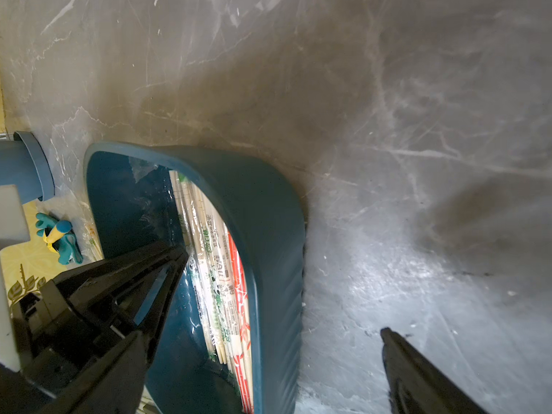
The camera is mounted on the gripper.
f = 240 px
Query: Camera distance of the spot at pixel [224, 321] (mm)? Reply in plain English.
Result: Estimated at 214 mm.
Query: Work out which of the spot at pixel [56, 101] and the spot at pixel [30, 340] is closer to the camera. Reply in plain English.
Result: It's the spot at pixel [30, 340].
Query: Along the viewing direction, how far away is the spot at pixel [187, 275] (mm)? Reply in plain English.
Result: I'd estimate 235 mm.
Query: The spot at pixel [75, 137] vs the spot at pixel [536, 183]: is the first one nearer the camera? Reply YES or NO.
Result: NO
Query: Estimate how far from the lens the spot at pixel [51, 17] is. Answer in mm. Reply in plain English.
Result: Its depth is about 261 mm.
